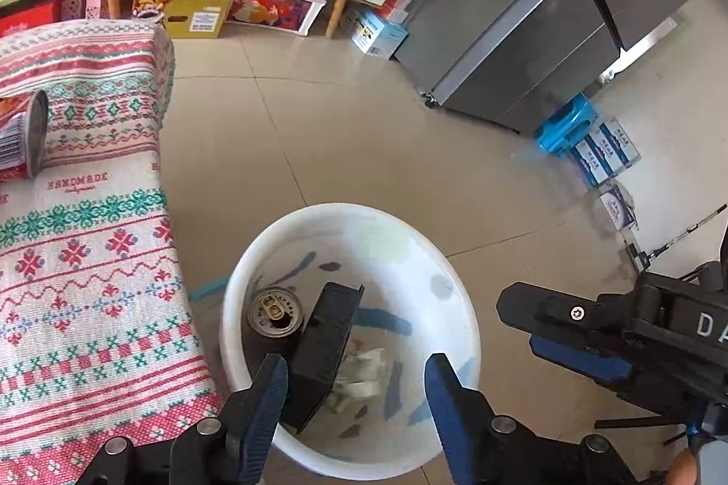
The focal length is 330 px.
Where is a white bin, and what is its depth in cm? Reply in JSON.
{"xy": [351, 209], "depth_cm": 24.3}
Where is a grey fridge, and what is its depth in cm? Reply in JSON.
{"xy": [556, 32], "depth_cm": 77.0}
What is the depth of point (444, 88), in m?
1.018
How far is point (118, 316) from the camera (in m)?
0.133
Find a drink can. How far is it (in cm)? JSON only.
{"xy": [275, 312], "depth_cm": 28.1}
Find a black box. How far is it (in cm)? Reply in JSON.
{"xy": [322, 351], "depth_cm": 24.6}
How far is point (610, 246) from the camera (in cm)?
182.7
